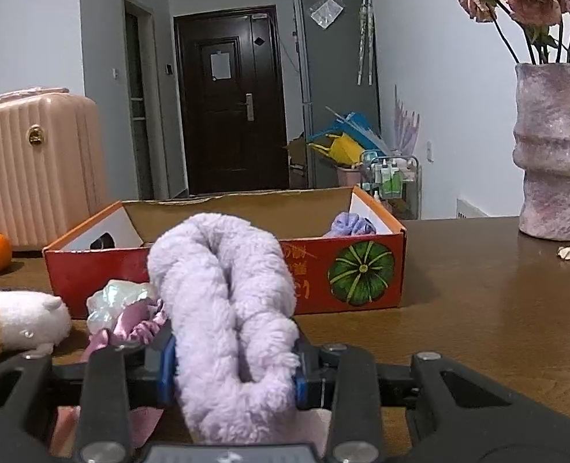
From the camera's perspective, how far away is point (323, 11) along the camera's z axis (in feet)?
9.15

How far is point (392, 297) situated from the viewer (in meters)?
0.38

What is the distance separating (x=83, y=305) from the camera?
36.7 cm

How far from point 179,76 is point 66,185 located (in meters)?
4.52

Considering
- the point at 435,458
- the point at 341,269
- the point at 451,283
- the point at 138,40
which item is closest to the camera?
the point at 435,458

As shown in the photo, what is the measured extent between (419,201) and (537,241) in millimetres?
1599

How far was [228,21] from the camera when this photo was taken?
442.9cm

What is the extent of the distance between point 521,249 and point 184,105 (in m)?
4.69

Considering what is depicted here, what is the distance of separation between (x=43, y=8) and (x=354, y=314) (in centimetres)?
308.3

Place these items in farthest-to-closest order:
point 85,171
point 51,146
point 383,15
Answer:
point 383,15 → point 85,171 → point 51,146

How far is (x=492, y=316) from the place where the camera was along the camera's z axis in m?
0.35

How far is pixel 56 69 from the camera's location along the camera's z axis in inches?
97.83

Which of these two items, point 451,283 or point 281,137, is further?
point 281,137

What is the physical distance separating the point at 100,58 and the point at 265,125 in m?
2.30

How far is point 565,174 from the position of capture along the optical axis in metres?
0.48

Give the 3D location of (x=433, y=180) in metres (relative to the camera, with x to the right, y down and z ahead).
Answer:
(0.670, -0.222, 1.845)

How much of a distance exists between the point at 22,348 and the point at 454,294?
1.299 ft

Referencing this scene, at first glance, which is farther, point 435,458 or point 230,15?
point 230,15

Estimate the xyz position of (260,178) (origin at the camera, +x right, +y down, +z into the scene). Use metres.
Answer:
(-0.276, -0.614, 4.935)

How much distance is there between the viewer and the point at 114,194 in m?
3.06

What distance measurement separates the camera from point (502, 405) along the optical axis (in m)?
0.07

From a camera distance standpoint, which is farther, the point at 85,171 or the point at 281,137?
the point at 281,137

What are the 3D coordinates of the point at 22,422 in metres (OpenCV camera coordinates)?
(-0.043, 0.033, 0.057)
